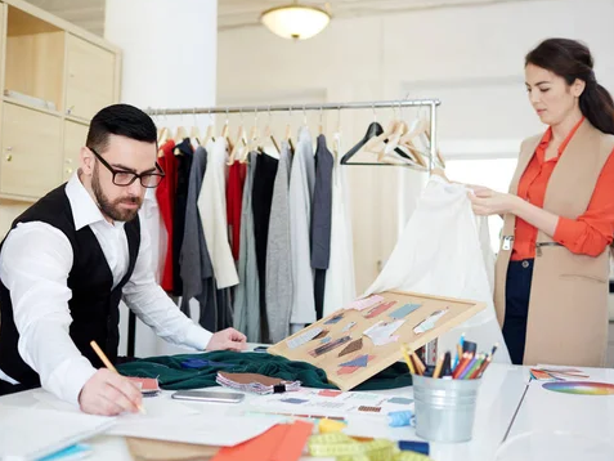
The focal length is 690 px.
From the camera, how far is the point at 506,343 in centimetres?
236

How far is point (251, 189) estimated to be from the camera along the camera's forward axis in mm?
3062

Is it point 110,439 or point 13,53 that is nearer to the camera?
point 110,439

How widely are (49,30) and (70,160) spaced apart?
2.27 feet

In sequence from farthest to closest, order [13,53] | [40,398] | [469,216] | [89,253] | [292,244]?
[13,53] → [292,244] → [469,216] → [89,253] → [40,398]

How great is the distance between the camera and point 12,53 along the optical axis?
3738mm

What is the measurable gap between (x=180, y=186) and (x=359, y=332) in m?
1.68

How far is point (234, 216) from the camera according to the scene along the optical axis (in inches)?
123

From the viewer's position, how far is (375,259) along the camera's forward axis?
5859 mm

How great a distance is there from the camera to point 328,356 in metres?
1.63

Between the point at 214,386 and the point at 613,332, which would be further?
the point at 613,332

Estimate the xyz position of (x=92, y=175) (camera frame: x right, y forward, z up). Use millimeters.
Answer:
(-542, 1726, 138)

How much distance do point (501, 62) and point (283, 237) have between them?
3.38 metres

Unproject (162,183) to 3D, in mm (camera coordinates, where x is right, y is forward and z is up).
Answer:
(-658, 3126, 214)

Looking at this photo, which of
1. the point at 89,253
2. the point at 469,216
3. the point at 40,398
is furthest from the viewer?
the point at 469,216

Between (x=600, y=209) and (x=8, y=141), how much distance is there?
262 centimetres

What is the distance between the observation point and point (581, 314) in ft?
7.32

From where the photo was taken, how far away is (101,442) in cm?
99

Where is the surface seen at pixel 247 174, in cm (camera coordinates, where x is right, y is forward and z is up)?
(-27, 308, 25)

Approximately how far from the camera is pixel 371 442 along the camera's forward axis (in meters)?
0.95

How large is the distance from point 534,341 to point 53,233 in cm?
153

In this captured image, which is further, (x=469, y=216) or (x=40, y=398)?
(x=469, y=216)

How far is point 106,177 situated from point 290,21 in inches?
130
